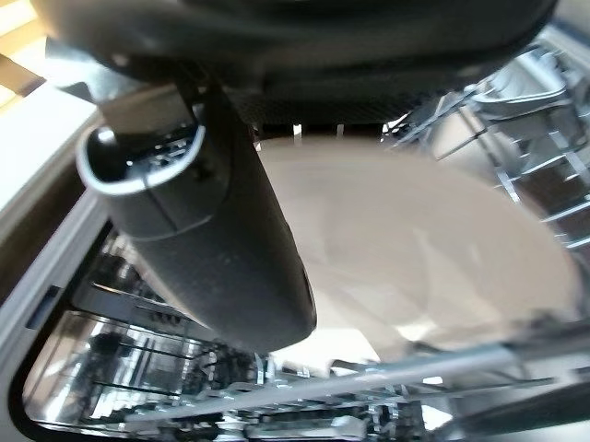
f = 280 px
Looking through the camera, the point at <264, 180> is about 0.071 m away.
The camera is separated from the point at <473, 263> by 0.138 m.
Judging by eye, the point at <542, 296> is 0.142 m from the camera.
The distance from the camera to the point at <519, 351> is 0.136 m.
The camera is separated from the point at <139, 247> by 0.066 m.
The point at <353, 23> appears at a camera distance of 0.044 m.
The direct distance between the point at <473, 263> and the point at <266, 96> works out to 0.129 m.
